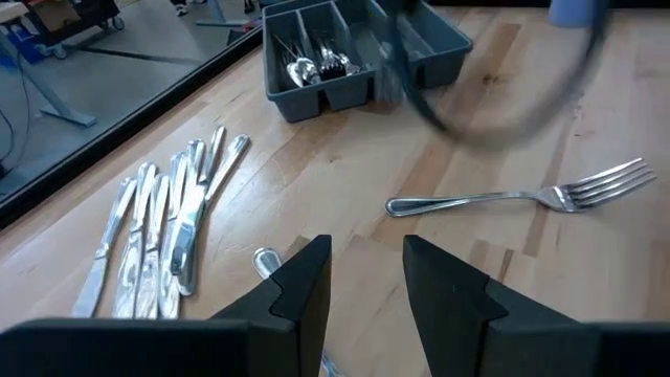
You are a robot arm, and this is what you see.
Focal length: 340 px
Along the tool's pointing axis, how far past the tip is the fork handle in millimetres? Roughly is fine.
Something like 170 millimeters.
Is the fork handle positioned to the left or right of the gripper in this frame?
Going by the photo, right.
